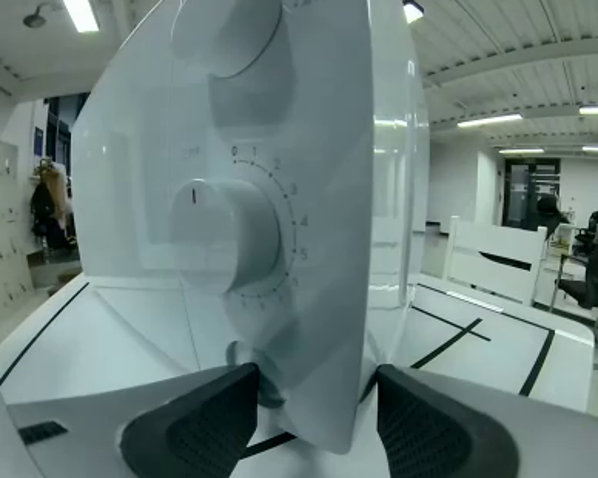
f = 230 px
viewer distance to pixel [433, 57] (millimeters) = 2388
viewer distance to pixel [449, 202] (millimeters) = 5069
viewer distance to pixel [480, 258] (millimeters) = 719
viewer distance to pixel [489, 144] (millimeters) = 4241
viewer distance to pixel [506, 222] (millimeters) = 4880
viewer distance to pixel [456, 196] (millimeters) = 4878
